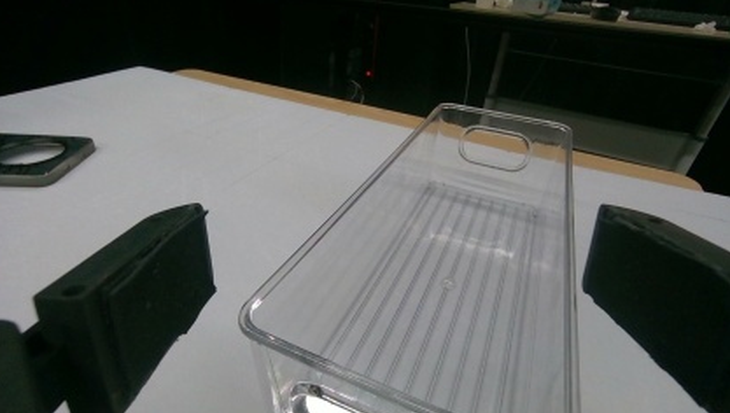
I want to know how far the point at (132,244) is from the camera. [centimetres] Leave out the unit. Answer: 7.2
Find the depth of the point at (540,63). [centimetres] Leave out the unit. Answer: 157.1
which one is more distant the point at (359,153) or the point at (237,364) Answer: point at (359,153)
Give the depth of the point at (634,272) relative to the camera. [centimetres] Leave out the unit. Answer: 8.1
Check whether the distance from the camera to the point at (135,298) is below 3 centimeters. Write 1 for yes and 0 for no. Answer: 0
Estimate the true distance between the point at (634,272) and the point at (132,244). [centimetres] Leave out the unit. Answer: 10.3
